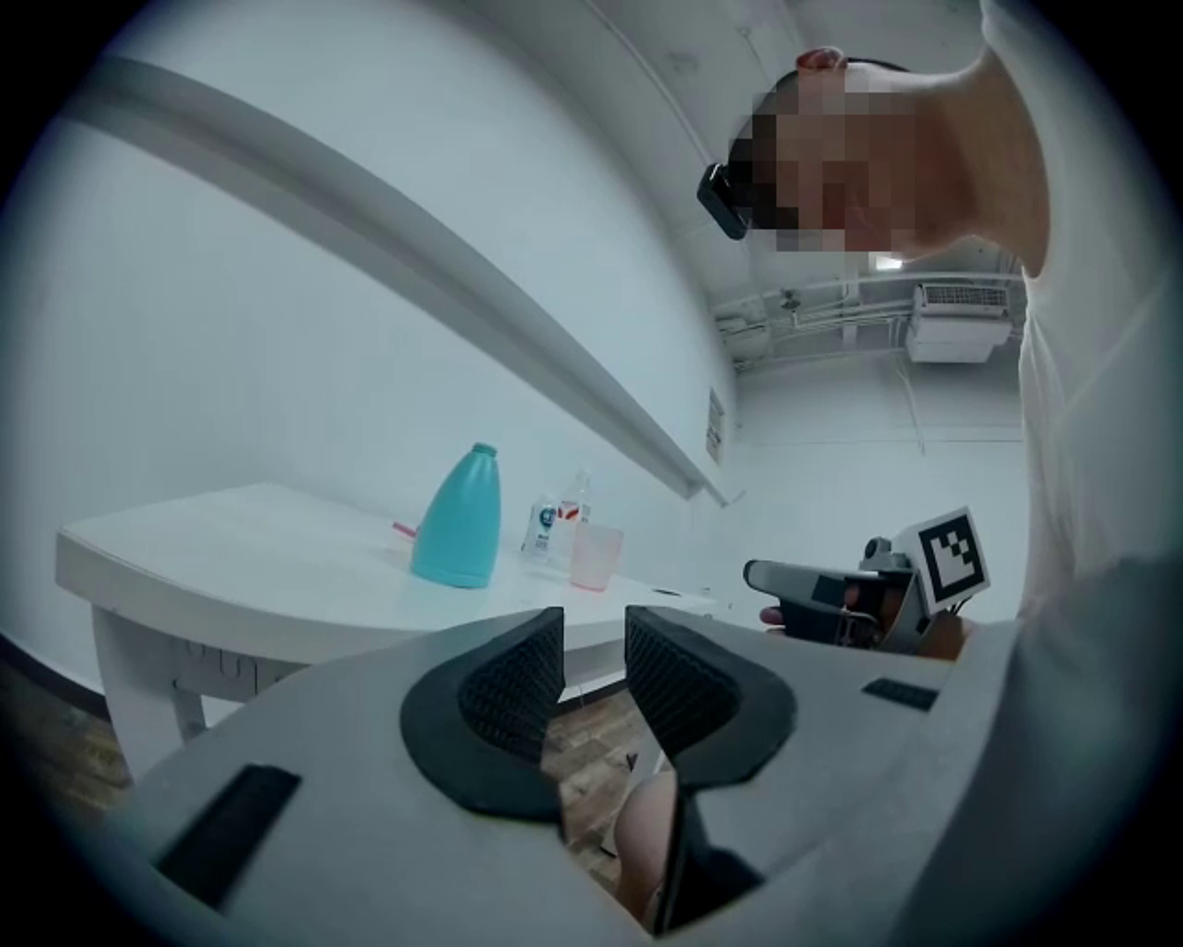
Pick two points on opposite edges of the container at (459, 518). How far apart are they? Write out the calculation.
Real size ~ 6.9 cm
Opposite edges: (427, 509), (499, 519)
Apparent size = sqrt((499 - 427)**2 + (519 - 509)**2) = 73 px
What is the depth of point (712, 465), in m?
2.069
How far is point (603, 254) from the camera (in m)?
1.039
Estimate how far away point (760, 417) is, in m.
2.576
